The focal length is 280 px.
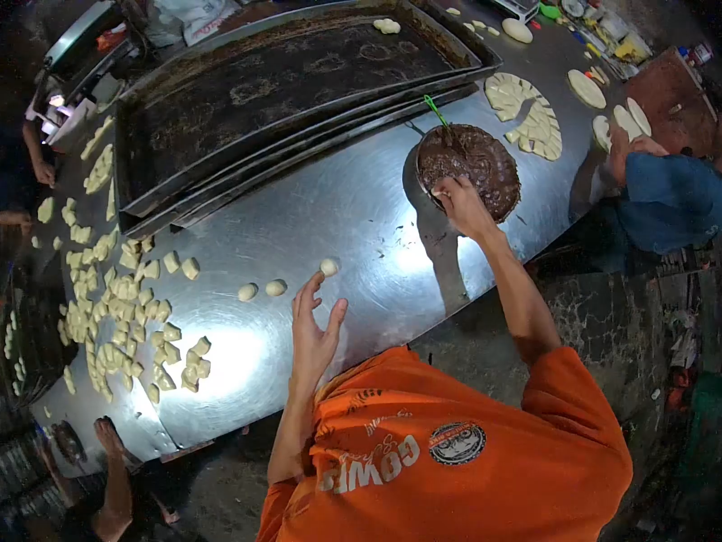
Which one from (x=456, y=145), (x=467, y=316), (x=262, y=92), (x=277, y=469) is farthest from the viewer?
(x=467, y=316)

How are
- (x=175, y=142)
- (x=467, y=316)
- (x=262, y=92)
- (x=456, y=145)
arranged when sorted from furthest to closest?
(x=467, y=316) → (x=456, y=145) → (x=262, y=92) → (x=175, y=142)

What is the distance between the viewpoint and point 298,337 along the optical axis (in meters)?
0.387

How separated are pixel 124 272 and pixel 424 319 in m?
0.747

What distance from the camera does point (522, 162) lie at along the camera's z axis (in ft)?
1.961

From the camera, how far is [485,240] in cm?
42.6

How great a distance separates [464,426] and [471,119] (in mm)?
683

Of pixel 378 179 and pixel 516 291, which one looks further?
pixel 378 179

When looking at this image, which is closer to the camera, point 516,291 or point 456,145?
point 516,291

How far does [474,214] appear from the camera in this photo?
445 mm

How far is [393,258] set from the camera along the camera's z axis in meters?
0.565

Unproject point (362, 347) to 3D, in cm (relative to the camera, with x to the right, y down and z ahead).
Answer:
(0.4, 15.4, 54.9)

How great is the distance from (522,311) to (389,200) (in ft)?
1.139

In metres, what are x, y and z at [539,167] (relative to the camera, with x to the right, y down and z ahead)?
(0.483, -0.282, 0.599)

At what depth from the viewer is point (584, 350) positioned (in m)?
1.411

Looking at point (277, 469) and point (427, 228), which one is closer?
point (277, 469)

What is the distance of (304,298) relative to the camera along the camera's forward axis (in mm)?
399

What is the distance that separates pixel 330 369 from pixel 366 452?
0.917 feet

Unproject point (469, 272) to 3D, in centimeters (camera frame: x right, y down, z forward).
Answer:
(23.5, 0.2, 56.9)

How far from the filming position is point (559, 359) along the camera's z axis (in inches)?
10.62

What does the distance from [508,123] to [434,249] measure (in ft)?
1.451

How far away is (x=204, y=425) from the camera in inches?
20.24

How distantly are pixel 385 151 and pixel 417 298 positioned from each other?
1.090 ft
